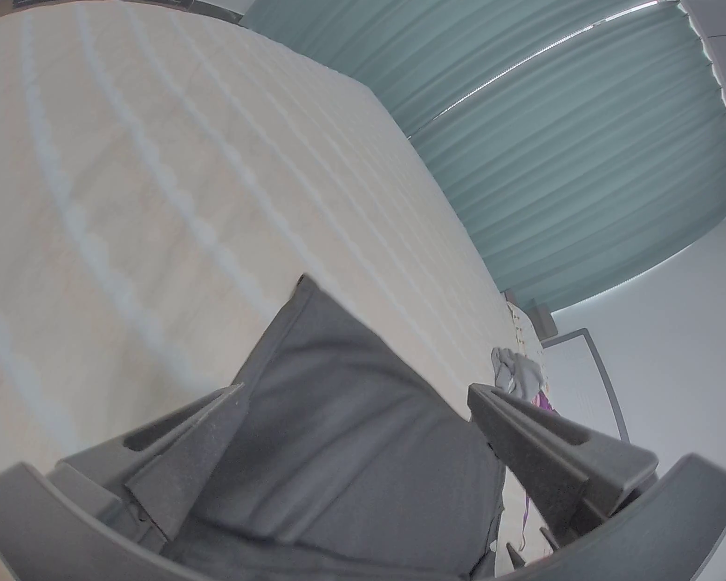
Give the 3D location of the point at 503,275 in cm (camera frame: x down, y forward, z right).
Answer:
(-10.3, 171.1, 108.7)

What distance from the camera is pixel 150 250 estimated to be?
0.13 metres

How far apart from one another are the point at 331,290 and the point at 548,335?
6.415ft

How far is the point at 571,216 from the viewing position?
129.8 centimetres

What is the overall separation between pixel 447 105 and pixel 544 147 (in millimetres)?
668

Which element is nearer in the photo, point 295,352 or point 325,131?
point 295,352

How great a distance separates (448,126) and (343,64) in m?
0.80

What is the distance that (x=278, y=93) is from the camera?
31.6 centimetres

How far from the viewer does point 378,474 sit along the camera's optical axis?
20.6 centimetres

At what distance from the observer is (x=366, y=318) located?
0.28 metres

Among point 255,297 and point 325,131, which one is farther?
point 325,131

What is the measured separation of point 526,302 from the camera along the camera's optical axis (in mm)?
1791

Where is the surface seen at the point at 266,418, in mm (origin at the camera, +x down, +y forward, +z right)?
(90, 152, -67)

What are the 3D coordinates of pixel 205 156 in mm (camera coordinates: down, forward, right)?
(-123, 179, -147)

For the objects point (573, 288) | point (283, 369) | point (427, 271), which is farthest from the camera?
point (573, 288)

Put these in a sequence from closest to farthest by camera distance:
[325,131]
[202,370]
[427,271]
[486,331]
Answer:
1. [202,370]
2. [325,131]
3. [427,271]
4. [486,331]

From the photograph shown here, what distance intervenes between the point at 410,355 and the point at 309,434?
189mm

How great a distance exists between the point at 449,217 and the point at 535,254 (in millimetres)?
1070

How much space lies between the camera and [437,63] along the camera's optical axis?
104.7 centimetres

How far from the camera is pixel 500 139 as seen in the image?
3.937 feet

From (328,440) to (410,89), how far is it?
170.9cm

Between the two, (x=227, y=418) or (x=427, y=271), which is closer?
(x=227, y=418)

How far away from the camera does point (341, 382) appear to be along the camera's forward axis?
21.4 cm
